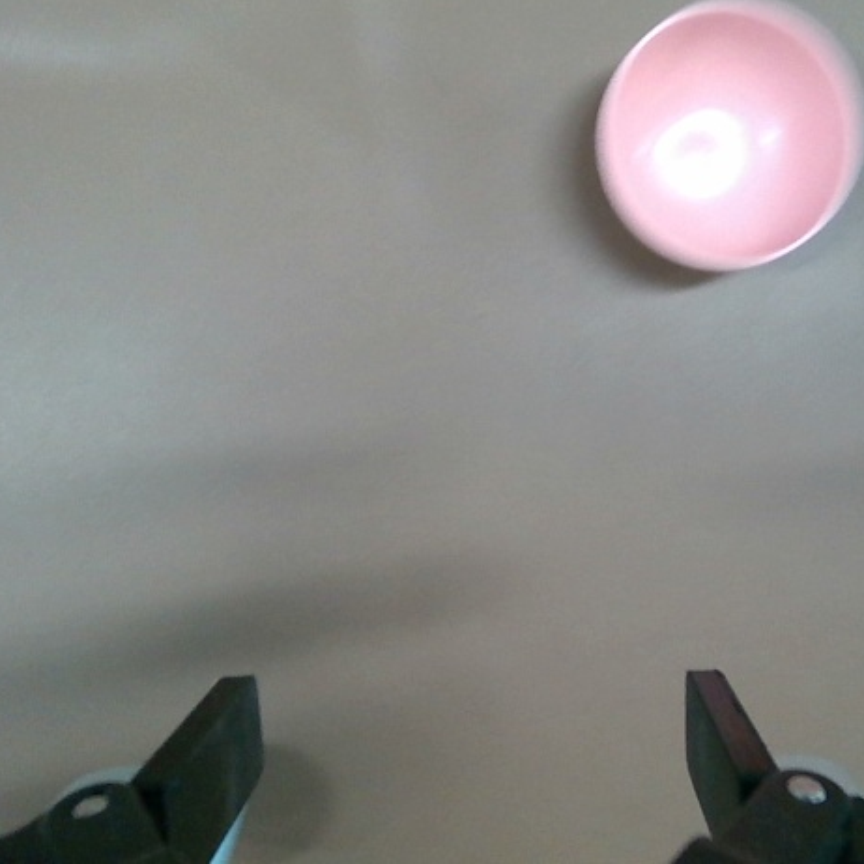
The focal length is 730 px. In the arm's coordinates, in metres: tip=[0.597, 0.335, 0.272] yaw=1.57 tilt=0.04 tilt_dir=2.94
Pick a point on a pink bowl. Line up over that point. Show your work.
Pink bowl: pixel (730, 133)
Spot straight below the gripper: (498, 484)
Error right in the picture ≈ 0.133 m
Error up in the picture ≈ 0.200 m
Picture right, in the arm's axes = (cos(yaw), sin(yaw)) = (cos(1.57), sin(1.57)) = (0.001, 1.000)
Picture up, in the arm's axes = (-sin(yaw), cos(yaw)) = (-1.000, 0.001)
Move = error right × picture right + error up × picture up = 0.133 × (0.001, 1.000) + 0.200 × (-1.000, 0.001) = (-0.200, 0.133) m
New position = tip + move = (0.597, 0.335) + (-0.200, 0.133) = (0.397, 0.468) m
Length of the move = √((-0.200)² + 0.133²) = 0.240 m
Lined up before the move (within 0.02 m)? 0.240 ≥ 0.02, so no
